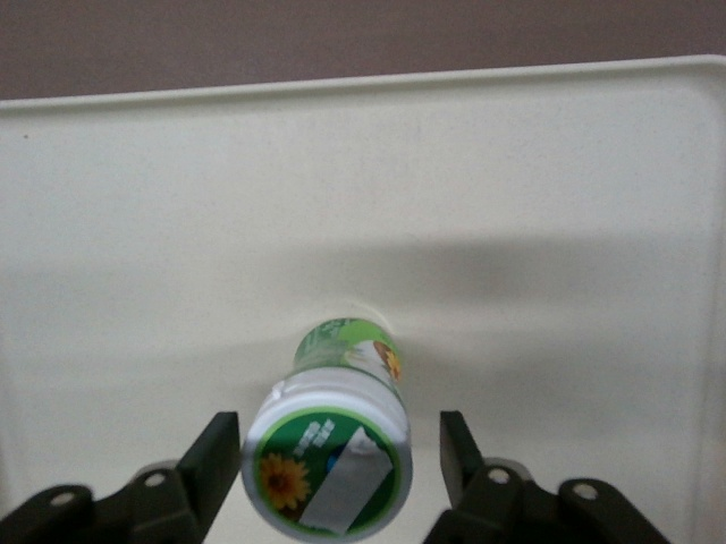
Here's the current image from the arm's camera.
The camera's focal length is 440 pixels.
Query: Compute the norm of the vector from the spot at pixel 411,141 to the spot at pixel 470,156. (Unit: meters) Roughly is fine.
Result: approx. 0.03 m
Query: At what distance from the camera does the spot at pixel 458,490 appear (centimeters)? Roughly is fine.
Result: approx. 11 cm
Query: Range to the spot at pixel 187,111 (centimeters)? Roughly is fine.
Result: approx. 20 cm
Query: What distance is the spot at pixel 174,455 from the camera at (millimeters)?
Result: approx. 228 mm
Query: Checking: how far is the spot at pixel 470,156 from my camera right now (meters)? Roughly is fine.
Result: approx. 0.20 m
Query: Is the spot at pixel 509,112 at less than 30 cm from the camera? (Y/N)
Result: Y
